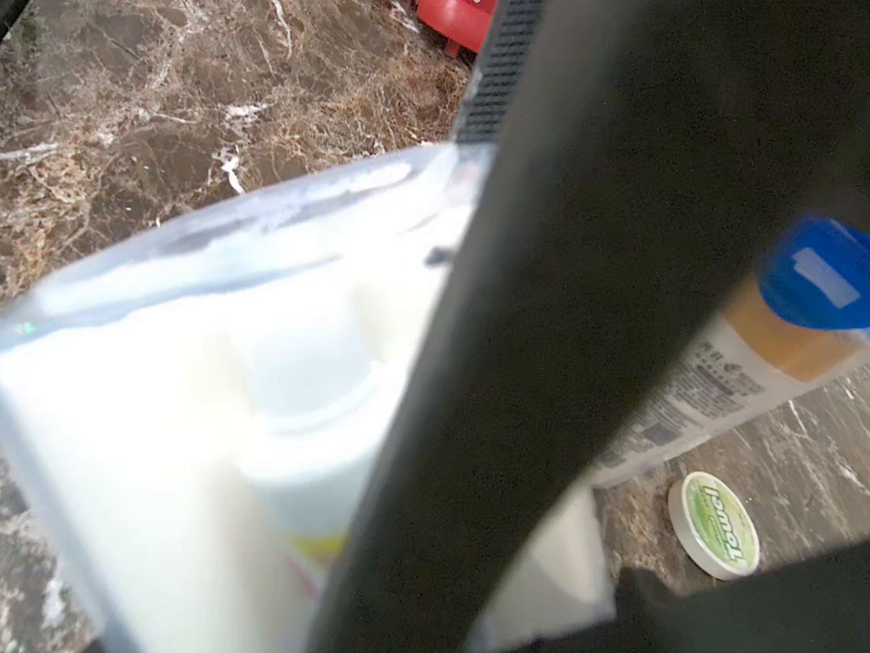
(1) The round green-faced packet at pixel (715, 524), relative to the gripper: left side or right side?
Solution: My answer: right.
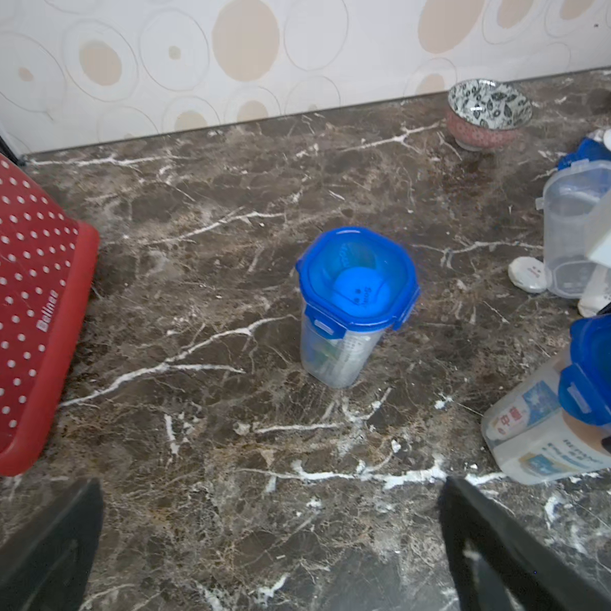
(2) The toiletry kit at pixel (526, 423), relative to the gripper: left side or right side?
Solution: My answer: right.
